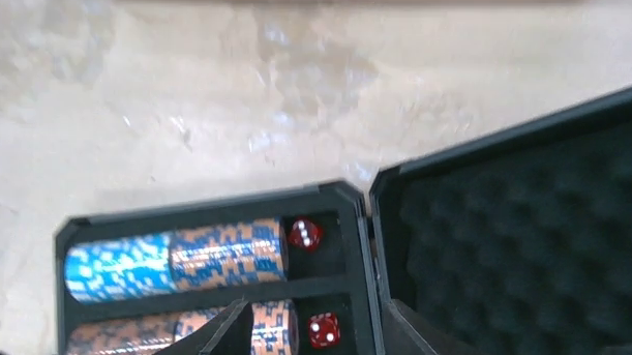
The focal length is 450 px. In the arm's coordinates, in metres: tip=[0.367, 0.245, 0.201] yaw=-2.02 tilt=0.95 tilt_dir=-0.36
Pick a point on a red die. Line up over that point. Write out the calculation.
Red die: pixel (324, 329)
Where the gripper would land: (346, 299)
Error right in the image ~ -0.014 m
Error up in the image ~ -0.019 m
Image right, in the arm's axes = (cos(yaw), sin(yaw)) = (cos(-2.02), sin(-2.02)) = (-0.434, -0.901)
Image up, in the arm's axes = (-sin(yaw), cos(yaw)) = (0.901, -0.434)
Move = error right * image right + error up * image up = -0.014 * (-0.434, -0.901) + (-0.019) * (0.901, -0.434) = (-0.011, 0.021) m
New position = tip + move = (0.367, 0.245) + (-0.011, 0.021) = (0.356, 0.266) m
Distance to move = sqrt((-0.011)**2 + 0.021**2) = 0.024 m
Lined up before moving (within 0.02 m)? 0.024 >= 0.02, so no
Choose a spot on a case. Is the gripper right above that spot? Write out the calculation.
Case: pixel (555, 238)
Where the gripper would land: (346, 299)
Error right in the image ~ 0.103 m
Error up in the image ~ 0.028 m
Image right, in the arm's axes = (cos(yaw), sin(yaw)) = (cos(-2.02), sin(-2.02)) = (-0.434, -0.901)
Image up, in the arm's axes = (-sin(yaw), cos(yaw)) = (0.901, -0.434)
Move = error right * image right + error up * image up = 0.103 * (-0.434, -0.901) + 0.028 * (0.901, -0.434) = (-0.019, -0.105) m
New position = tip + move = (0.367, 0.245) + (-0.019, -0.105) = (0.348, 0.140) m
Distance to move = sqrt((-0.019)**2 + (-0.105)**2) = 0.107 m
Lined up (within 0.02 m)? 0.107 >= 0.02, so no
